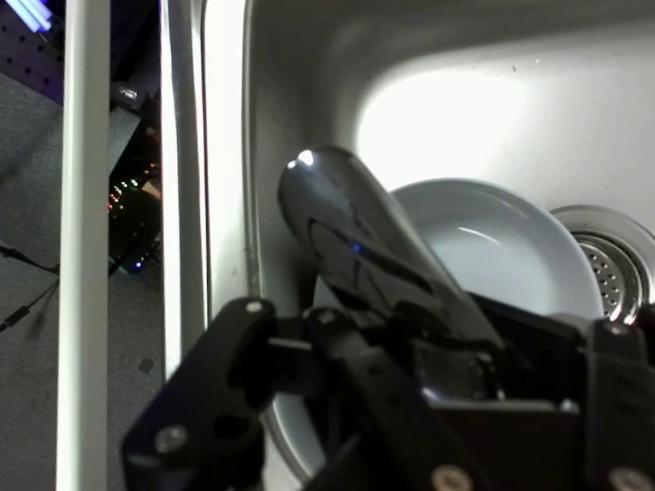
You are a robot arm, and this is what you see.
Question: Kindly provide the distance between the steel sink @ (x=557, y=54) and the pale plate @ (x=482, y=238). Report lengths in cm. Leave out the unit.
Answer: 15.9

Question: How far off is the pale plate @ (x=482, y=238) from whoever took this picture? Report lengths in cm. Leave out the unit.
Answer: 38.0

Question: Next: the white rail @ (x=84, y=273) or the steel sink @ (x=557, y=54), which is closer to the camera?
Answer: white rail

